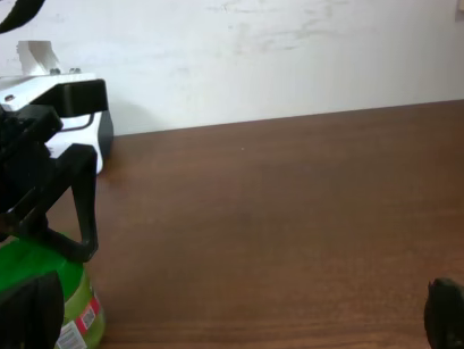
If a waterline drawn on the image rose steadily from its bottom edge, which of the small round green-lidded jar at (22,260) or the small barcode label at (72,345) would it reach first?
The small barcode label

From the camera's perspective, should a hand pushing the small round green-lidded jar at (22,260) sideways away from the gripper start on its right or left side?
Right

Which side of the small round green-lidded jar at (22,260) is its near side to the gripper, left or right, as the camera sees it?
Right

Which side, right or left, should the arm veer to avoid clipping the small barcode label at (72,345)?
Right

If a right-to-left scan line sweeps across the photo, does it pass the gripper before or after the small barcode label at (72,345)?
Before

